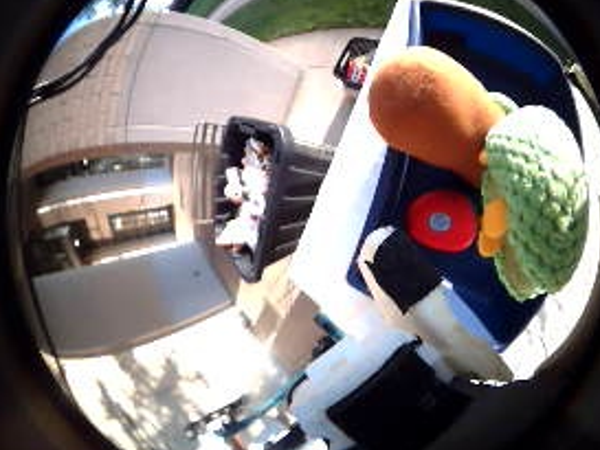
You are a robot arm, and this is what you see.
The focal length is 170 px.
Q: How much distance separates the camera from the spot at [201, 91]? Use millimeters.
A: It's roughly 746 mm from the lens.
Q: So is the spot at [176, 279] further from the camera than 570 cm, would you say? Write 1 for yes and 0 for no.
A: 0
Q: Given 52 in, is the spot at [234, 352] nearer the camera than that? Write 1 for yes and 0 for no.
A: 0
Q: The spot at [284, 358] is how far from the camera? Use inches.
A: Depth: 91 in.
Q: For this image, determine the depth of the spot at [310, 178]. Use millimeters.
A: Estimated at 534 mm.
